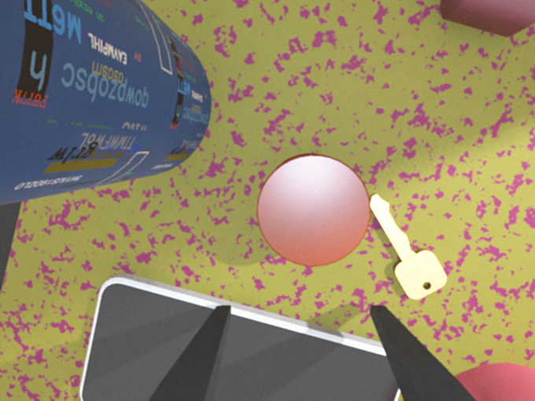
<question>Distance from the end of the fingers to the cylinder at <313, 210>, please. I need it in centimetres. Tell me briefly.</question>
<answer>The cylinder at <313, 210> sits 5.3 centimeters from the gripper's fingertips.</answer>
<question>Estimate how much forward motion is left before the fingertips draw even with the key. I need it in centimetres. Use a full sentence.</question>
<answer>The key lies ahead of the gripper tips, along the gripper axis, by 0.6 centimeters.</answer>
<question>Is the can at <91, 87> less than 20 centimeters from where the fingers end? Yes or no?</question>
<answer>Yes</answer>
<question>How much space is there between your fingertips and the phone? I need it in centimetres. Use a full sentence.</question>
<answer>Measured at the fingertips, my distance to the phone is 3.3 centimeters.</answer>
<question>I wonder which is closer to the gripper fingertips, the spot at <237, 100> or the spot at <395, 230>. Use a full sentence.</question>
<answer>The fingertips lie closer to one of the spot at <237, 100> and the spot at <395, 230>: the spot at <395, 230>.</answer>
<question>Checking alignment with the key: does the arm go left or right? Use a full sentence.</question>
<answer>For alignment with the key, the direction of travel is right.</answer>
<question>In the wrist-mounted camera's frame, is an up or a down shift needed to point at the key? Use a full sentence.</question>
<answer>For the fingers to point right at the key, the wrist-cam view says move up.</answer>
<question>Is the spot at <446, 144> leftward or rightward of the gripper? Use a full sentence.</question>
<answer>Aligning the TCP with the spot at <446, 144> requires a shift to the right.</answer>
